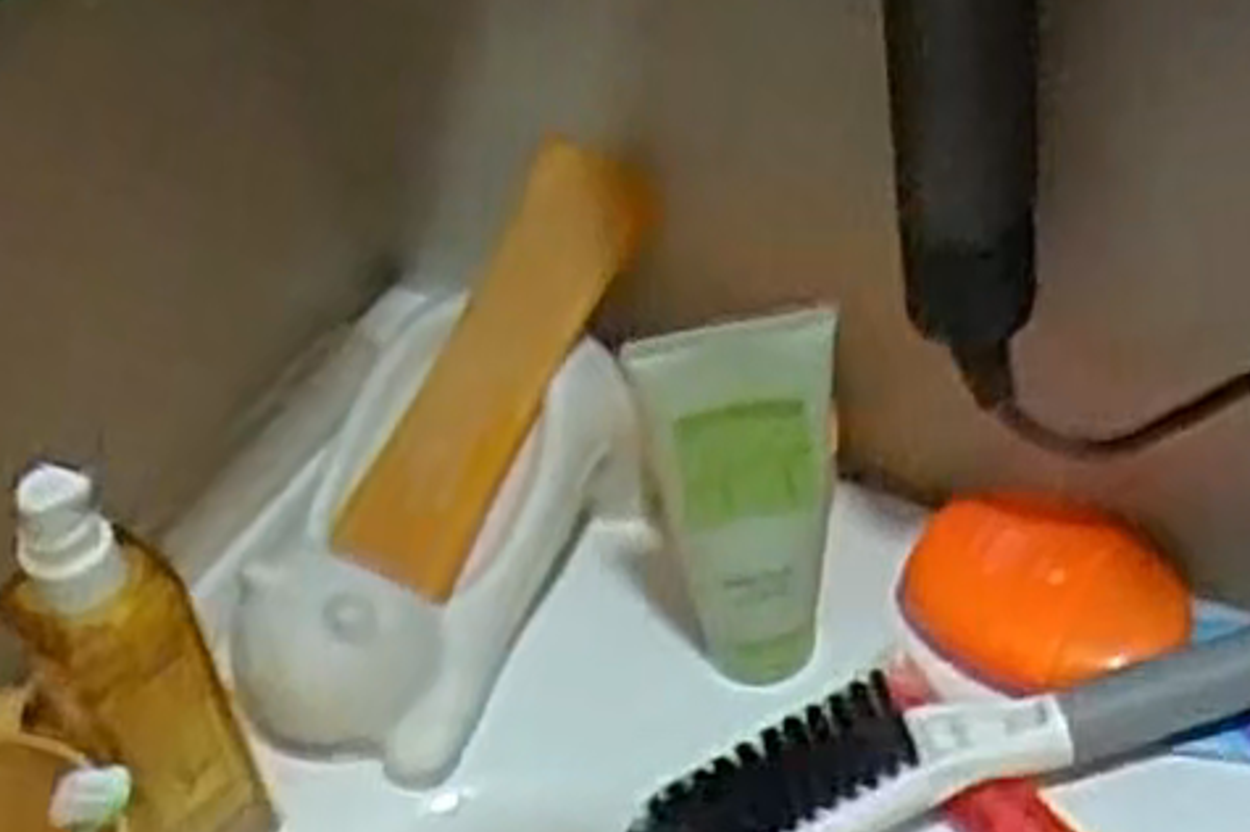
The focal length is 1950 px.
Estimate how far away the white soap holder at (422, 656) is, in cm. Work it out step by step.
Edge pixels: (587, 338), (304, 755)
Physical span: about 16.4 cm
Span in pixels = sqrt((587 - 304)^2 + (755 - 338)^2) = 504 px
Distance = focal length * physical span / span in pixels = 1950 * 16.4 / 504 = 63.5 cm
